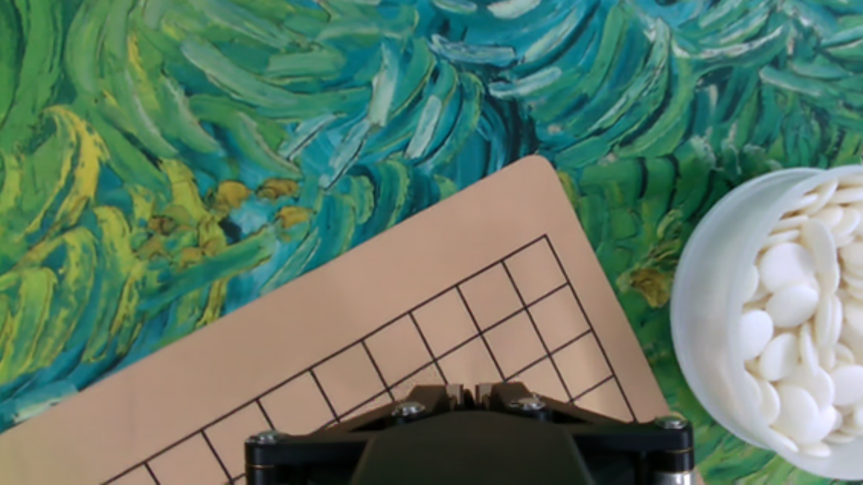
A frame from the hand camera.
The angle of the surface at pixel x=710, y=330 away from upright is 6°.
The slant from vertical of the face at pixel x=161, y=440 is 90°.
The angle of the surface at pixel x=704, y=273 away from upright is 3°.
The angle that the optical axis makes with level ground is 78°.
